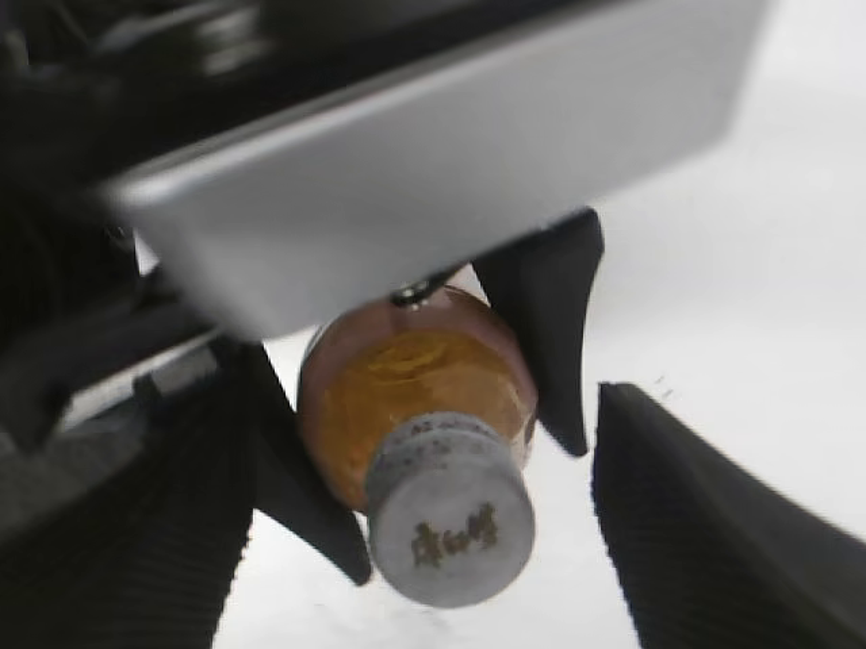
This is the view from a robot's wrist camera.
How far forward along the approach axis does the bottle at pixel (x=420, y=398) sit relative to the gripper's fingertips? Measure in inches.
Roughly 0.8 in

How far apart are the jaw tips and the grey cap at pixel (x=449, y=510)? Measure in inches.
Roughly 0.5 in

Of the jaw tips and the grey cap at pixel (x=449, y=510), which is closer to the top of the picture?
The jaw tips

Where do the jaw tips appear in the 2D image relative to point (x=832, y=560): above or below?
Above

